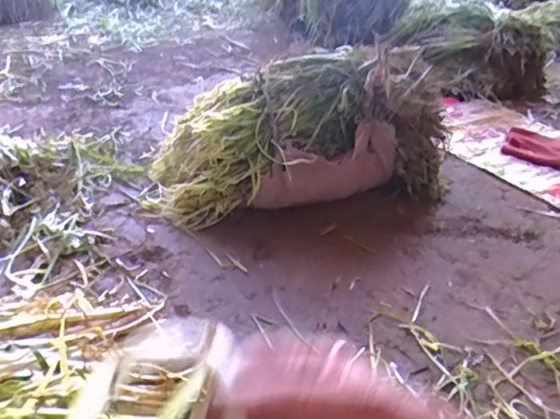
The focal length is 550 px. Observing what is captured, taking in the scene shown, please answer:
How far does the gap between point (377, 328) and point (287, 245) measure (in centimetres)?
33.6

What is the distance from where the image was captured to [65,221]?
50.60 inches

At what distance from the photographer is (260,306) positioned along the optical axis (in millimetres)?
1140

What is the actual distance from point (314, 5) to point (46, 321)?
8.119 ft

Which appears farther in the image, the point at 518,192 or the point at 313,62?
the point at 518,192

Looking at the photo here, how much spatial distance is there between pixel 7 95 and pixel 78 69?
36.5 centimetres

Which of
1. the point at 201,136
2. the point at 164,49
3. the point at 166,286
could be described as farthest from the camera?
the point at 164,49

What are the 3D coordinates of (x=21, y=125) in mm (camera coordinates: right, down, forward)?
(-866, -280, 1831)

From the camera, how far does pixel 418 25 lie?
2.685m

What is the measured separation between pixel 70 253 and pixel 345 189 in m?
0.693

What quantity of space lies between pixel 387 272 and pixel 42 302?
75.9cm

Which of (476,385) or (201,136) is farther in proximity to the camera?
(201,136)

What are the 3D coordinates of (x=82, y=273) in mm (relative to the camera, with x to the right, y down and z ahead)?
(-425, 136, 1174)

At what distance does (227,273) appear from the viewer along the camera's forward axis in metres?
1.211

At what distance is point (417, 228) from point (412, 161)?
0.206 metres

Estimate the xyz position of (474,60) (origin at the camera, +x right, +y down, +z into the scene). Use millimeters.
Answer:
(853, -653, 2398)

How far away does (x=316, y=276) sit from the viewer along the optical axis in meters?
1.200

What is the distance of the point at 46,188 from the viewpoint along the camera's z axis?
1399mm

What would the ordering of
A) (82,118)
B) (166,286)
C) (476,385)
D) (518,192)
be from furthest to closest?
(82,118)
(518,192)
(166,286)
(476,385)

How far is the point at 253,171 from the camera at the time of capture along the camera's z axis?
1335 millimetres

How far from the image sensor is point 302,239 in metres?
1.361

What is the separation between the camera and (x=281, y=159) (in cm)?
132.7

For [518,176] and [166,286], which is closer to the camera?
[166,286]
